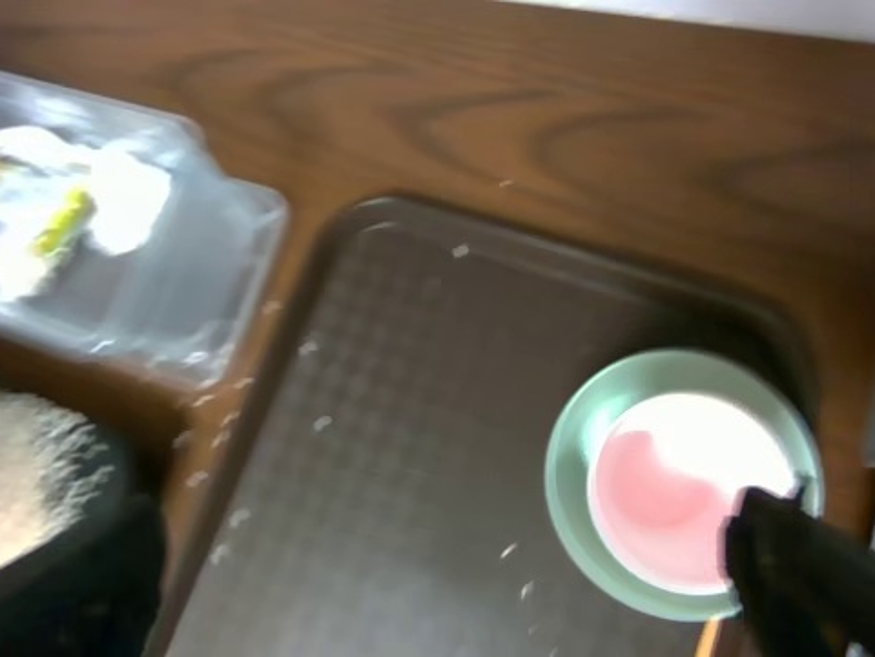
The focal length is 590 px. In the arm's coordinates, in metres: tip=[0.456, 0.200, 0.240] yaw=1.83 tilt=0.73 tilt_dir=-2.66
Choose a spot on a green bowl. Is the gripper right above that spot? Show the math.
Green bowl: at (669, 371)
Spot straight below the gripper: (524, 510)
Gap right in the image ≈ 0.074 m
Gap up in the image ≈ 0.066 m
Image right, in the arm's axes = (cos(yaw), sin(yaw)) = (cos(1.83), sin(1.83)) = (-0.256, 0.967)
Image up, in the arm's axes = (-sin(yaw), cos(yaw)) = (-0.967, -0.256)
Move = gap right × image right + gap up × image up = 0.074 × (-0.256, 0.967) + 0.066 × (-0.967, -0.256) = (-0.083, 0.055) m
Target = tip + move = (0.456, 0.200) + (-0.083, 0.055) = (0.373, 0.255) m
Length of the move = √((-0.083)² + 0.055²) = 0.100 m
Lined up (within 0.02 m)? 0.100 ≥ 0.02, so no
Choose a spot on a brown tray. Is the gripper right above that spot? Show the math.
Brown tray: at (378, 550)
Spot straight below the gripper: (524, 510)
Gap right in the image ≈ -0.084 m
Gap up in the image ≈ -0.022 m
Image right, in the arm's axes = (cos(yaw), sin(yaw)) = (cos(1.83), sin(1.83)) = (-0.256, 0.967)
Image up, in the arm's axes = (-sin(yaw), cos(yaw)) = (-0.967, -0.256)
Move = gap right × image right + gap up × image up = -0.084 × (-0.256, 0.967) + (-0.022) × (-0.967, -0.256) = (0.043, -0.076) m
Target = tip + move = (0.456, 0.200) + (0.043, -0.076) = (0.499, 0.124) m
Length of the move = √(0.043² + (-0.076)²) = 0.087 m
Lined up (within 0.02 m)? 0.087 ≥ 0.02, so no
